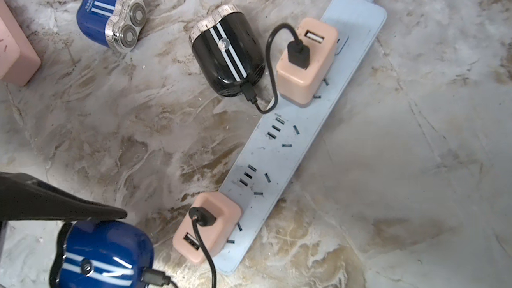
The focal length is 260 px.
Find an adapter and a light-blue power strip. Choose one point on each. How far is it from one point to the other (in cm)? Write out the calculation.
Adapter: at (299, 80), depth: about 16.3 cm
Light-blue power strip: at (286, 130), depth: about 20.5 cm
Difference in the image plane: about 2.5 cm
Depth difference = 20.5 - 16.3 = 4.2 cm
Straight-line distance = sqrt(difference in the image plane^2 + depth difference^2) = sqrt(2.5^2 + 4.2^2) = 4.9 cm
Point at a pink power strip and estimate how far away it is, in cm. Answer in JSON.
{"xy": [8, 50], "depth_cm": 29.7}
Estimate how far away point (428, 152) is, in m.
0.20
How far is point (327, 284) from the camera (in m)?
0.21
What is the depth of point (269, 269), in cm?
22.1
